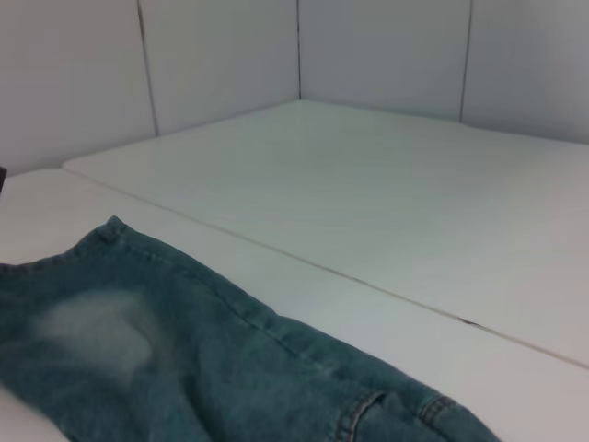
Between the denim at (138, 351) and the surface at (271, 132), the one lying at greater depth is the surface at (271, 132).
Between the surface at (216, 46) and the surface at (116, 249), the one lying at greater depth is the surface at (216, 46).
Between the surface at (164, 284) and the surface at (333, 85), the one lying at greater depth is the surface at (333, 85).
